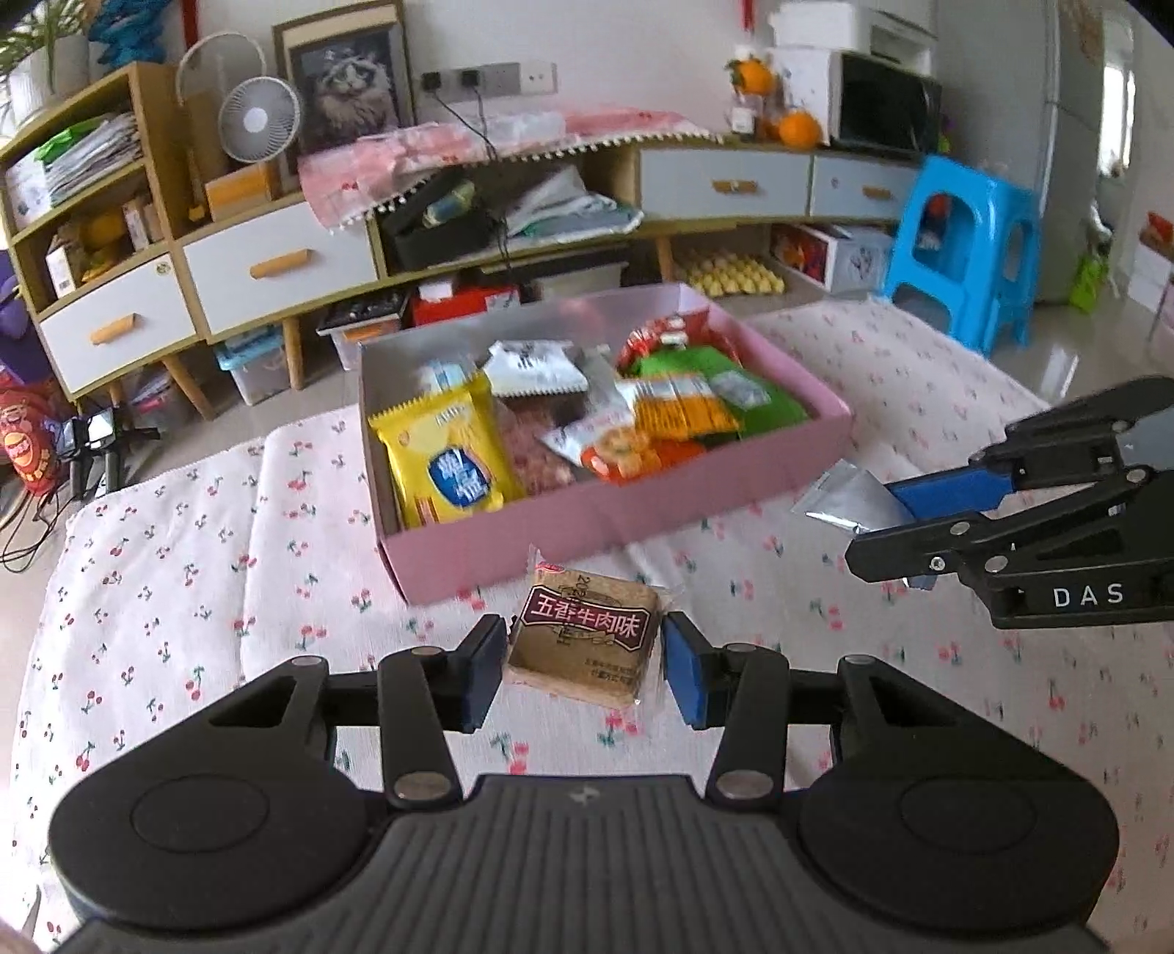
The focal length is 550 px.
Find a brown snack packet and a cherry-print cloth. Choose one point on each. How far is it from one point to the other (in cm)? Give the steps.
Brown snack packet: pixel (587, 635), depth ≈ 14.7 cm
Cherry-print cloth: pixel (183, 587), depth ≈ 25.1 cm
Difference in the image plane ≈ 23.1 cm
Depth difference = 25.1 - 14.7 = 10.4 cm
Distance = √(difference in the image plane² + depth difference²) = √(23.1² + 10.4²) = 25.3 cm
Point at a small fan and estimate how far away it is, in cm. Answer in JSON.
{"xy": [259, 119], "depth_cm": 72.3}
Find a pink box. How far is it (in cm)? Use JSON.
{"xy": [513, 535], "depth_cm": 23.2}
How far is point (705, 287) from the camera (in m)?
1.244
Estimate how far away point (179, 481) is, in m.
0.321
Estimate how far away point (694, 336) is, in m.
0.319
